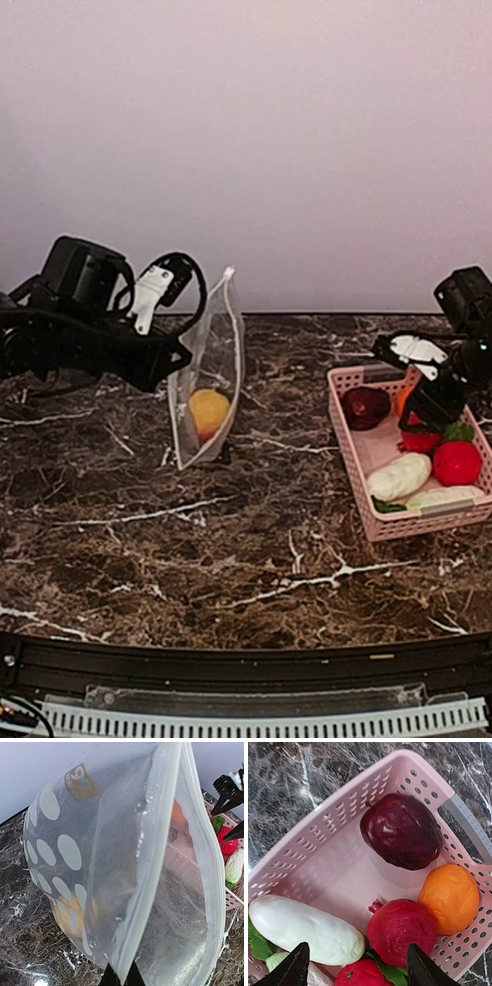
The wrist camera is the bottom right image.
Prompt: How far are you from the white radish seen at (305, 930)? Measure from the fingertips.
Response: Approximately 8.0 cm.

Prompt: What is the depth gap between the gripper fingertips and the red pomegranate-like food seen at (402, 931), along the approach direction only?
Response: Approximately 4.1 cm.

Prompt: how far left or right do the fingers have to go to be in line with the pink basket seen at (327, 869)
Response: Left 3.8 cm.

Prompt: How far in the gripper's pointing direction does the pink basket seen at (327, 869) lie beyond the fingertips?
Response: Approximately 12.2 cm.

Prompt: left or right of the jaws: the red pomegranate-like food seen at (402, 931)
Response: Right.

